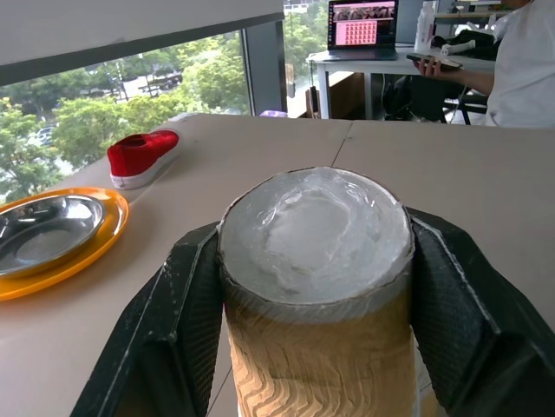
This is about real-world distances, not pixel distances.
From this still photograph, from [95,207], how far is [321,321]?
45.9 cm

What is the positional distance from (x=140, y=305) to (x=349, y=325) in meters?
0.043

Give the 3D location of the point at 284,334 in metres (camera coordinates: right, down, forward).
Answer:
(0.001, 0.028, 0.077)

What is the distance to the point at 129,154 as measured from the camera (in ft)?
1.741

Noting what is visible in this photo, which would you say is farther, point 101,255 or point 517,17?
point 517,17

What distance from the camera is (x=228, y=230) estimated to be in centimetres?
9.1

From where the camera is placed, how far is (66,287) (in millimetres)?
365

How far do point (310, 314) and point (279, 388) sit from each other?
0.027 metres

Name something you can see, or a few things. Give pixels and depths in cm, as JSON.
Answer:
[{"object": "steel bowl", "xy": [40, 231], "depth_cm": 44.7}, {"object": "red shoe", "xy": [144, 155], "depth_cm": 54.4}]

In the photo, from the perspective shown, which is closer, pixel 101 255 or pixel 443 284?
pixel 443 284

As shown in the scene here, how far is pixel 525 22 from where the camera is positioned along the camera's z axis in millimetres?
1023

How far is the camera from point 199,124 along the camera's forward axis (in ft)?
2.594

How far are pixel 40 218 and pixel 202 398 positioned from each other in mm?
496

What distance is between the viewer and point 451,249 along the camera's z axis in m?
0.069

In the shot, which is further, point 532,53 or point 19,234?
point 532,53

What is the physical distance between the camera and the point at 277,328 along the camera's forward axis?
7.7 cm

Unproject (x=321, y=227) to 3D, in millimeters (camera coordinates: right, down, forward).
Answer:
(11, 5, 89)

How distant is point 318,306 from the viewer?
0.071 meters
